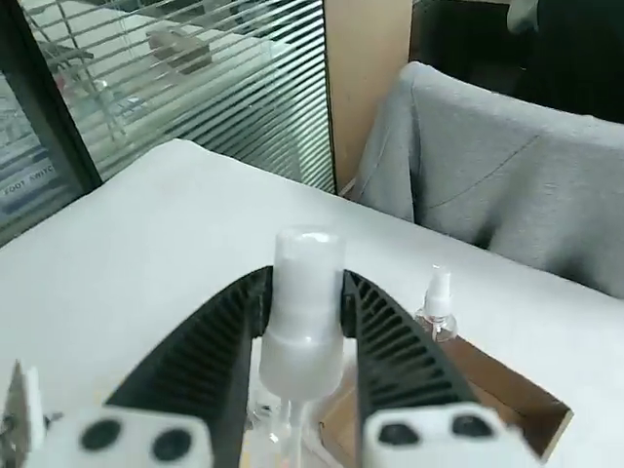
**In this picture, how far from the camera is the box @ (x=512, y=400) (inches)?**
About 17.1in from the camera.

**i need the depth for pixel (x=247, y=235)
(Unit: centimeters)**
About 71.6cm.

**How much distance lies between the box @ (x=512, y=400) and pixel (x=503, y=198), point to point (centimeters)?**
Around 24.4cm, point to point.

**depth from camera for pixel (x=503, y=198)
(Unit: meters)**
I'd estimate 0.555m.

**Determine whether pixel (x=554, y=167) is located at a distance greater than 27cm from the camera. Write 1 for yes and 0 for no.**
1

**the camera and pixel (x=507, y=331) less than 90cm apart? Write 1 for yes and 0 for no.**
1

